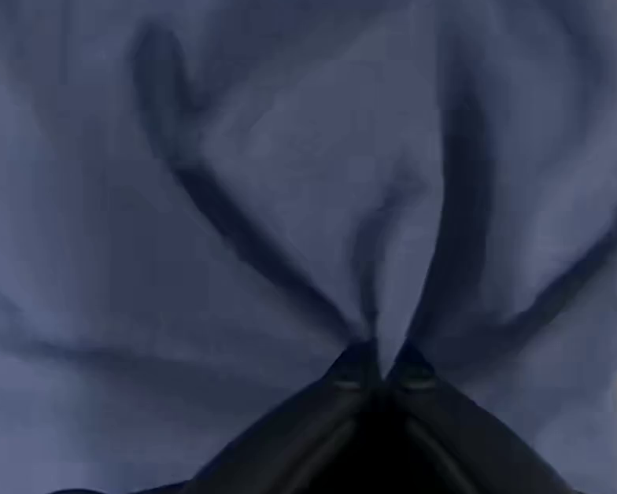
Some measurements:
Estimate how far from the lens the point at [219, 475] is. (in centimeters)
7.0 cm

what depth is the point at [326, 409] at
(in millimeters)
88 mm

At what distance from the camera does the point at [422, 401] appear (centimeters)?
8.8 cm

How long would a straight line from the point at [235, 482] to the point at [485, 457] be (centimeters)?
4.1 cm

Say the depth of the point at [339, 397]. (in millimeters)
92 mm

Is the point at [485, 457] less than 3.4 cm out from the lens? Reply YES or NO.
NO

